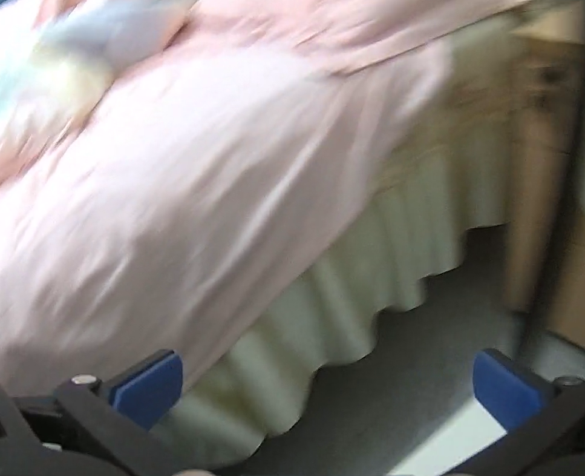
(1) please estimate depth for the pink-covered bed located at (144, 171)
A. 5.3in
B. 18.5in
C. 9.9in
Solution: B.
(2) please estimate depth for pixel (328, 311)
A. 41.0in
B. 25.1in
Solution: B.
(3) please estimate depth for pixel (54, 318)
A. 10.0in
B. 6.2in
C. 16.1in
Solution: C.
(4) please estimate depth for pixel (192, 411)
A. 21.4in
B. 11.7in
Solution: A.
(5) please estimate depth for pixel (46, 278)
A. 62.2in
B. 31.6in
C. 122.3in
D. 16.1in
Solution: D.
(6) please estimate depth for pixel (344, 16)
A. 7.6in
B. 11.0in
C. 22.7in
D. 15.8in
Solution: C.
